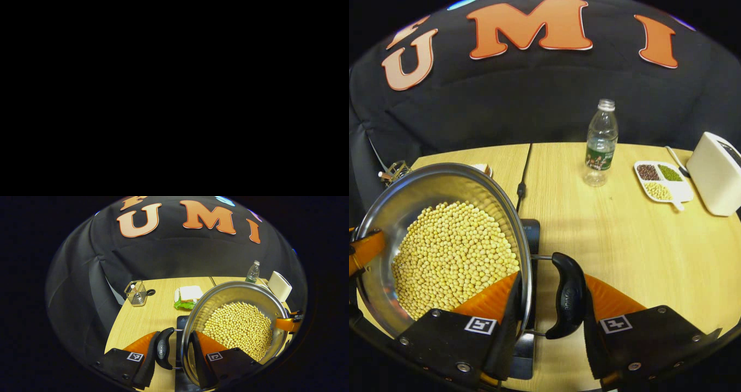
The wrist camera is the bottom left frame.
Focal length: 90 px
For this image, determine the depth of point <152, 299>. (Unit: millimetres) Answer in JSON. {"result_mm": 485}
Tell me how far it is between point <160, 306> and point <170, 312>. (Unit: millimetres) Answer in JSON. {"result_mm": 75}
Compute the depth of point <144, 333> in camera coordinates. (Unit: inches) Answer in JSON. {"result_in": 12.9}
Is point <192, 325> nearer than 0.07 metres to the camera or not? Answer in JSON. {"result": false}
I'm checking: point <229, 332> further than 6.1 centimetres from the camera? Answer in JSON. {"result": true}
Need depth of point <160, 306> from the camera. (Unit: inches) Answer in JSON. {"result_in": 17.3}
